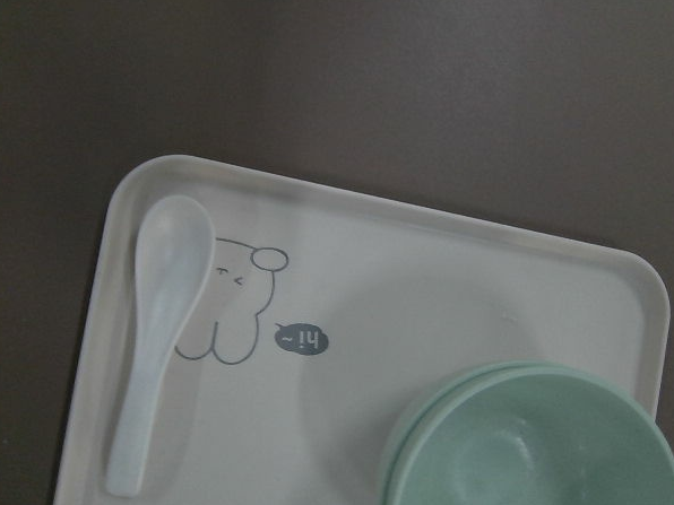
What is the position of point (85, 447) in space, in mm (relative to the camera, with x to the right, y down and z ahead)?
(-122, 95, 252)

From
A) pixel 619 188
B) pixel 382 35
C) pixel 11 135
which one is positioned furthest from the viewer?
pixel 619 188

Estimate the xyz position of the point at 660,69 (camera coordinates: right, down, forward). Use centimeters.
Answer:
(19.4, -11.0, 31.6)

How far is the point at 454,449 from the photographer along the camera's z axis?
0.27 meters

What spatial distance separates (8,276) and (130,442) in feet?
0.33

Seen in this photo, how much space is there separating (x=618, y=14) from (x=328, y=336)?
0.25 m

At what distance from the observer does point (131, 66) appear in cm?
26.2

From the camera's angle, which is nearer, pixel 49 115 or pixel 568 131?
pixel 49 115

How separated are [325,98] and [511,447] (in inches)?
8.27

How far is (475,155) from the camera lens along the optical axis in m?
0.29

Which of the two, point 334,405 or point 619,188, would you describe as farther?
point 619,188

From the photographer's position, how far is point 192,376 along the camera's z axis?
0.869 ft

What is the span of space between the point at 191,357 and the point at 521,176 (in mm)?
206

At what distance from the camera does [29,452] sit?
0.25m

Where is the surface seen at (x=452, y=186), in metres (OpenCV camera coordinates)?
(0.064, -0.036, 0.292)

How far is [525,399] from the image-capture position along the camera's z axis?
26.4 cm

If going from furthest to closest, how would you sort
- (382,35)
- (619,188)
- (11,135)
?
(619,188) > (382,35) > (11,135)

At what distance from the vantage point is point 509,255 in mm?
296

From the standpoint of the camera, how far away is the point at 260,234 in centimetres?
27.2

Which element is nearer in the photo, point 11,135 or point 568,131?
point 11,135

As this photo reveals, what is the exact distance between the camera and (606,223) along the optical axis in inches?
12.16

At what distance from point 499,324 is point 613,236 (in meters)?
0.09

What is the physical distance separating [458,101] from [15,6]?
0.761 ft
